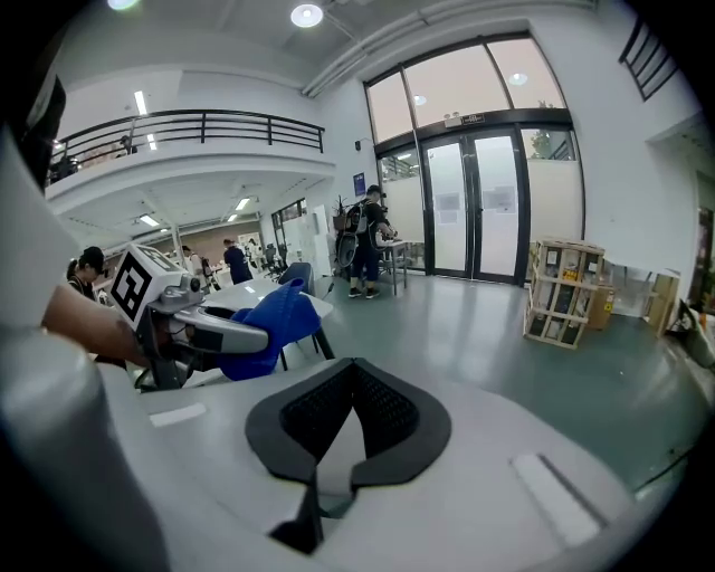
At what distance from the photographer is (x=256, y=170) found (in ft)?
8.058

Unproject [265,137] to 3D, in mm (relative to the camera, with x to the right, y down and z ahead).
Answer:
(-1770, -2799, 2481)

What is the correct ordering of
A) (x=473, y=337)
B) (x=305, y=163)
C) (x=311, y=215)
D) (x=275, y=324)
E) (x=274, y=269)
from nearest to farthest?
(x=275, y=324)
(x=473, y=337)
(x=305, y=163)
(x=311, y=215)
(x=274, y=269)

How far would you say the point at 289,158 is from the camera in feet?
9.301

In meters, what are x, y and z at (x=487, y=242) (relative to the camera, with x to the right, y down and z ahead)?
(2.116, -0.600, 2.266)

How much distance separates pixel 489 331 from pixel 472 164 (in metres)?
2.473

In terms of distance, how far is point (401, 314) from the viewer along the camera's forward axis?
194.3 cm

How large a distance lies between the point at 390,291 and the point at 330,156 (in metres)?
3.441

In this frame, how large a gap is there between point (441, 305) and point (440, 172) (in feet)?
7.316

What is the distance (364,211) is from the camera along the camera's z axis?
216.3 cm

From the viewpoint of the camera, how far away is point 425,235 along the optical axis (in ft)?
9.532

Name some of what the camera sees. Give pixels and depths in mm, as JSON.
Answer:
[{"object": "cloth", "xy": [270, 320], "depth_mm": 161}]

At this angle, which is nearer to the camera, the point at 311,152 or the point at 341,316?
the point at 341,316

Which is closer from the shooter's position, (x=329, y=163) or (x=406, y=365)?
(x=406, y=365)

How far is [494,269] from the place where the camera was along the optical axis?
90.42 inches

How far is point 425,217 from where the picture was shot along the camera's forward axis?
280.7cm

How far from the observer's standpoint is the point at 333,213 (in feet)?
11.077

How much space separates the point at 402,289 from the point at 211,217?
5.849 meters
